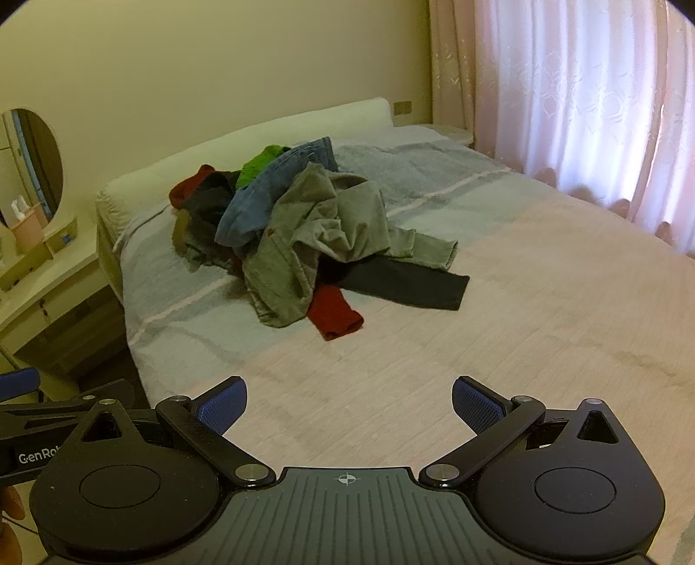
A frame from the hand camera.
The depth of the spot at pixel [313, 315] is 69 cm.
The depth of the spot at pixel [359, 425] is 50 cm.
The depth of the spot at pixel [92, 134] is 91 cm.
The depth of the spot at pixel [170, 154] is 119 cm.
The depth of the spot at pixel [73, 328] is 123 cm.
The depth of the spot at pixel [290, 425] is 51 cm.
